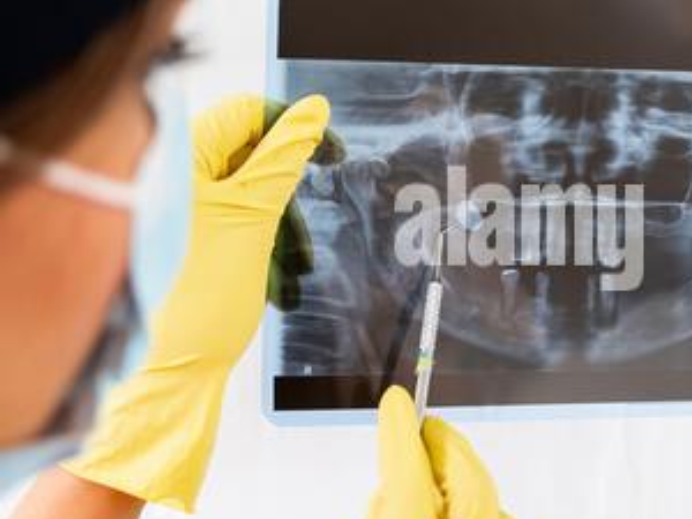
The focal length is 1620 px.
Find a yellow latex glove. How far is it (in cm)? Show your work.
Location: (206, 305)
Edges: (132, 494), (307, 98)
Size in the image = sqrt((307 - 132)**2 + (494 - 98)**2) = 433 px
Real size ~ 17.0 cm
Distance from the camera = focal length * real size / size in the image = 1620 * 17.0 / 433 = 63.6 cm
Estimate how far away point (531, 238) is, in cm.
66.1
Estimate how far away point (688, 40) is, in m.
0.665
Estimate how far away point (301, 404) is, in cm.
65.3
